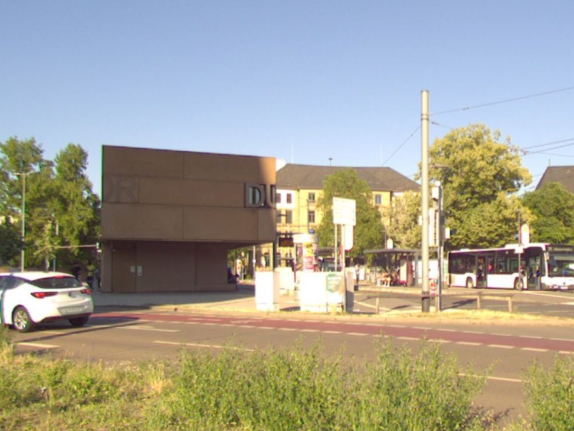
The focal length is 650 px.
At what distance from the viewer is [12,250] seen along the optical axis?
5390cm

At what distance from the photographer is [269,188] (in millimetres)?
37386

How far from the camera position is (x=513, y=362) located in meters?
9.92

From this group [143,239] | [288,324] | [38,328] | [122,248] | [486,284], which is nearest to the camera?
[38,328]

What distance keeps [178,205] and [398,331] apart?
74.9 feet

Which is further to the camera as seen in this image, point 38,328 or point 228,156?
point 228,156

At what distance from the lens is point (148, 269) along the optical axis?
38.6 meters

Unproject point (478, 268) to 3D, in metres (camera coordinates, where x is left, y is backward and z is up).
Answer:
(-13.23, -43.32, -3.50)

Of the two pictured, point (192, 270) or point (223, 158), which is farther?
point (192, 270)

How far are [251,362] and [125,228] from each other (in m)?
25.5

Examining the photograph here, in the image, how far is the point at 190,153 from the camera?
36166 millimetres

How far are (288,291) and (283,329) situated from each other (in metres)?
16.9

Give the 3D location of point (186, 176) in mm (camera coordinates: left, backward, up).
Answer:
(5274, -36022, 2012)

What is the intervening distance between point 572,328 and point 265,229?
2320cm

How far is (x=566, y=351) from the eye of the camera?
1123cm

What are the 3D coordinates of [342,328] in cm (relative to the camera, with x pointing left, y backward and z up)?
(-138, -1583, -270)

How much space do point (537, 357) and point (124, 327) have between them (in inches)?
446

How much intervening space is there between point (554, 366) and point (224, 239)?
27.8 m

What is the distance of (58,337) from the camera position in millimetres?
15831

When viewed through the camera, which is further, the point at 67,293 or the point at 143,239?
the point at 143,239

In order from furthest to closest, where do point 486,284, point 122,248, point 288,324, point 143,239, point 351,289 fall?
1. point 486,284
2. point 122,248
3. point 143,239
4. point 351,289
5. point 288,324

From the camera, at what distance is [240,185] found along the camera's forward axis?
3674 cm

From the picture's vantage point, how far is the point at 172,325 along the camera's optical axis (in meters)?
18.1
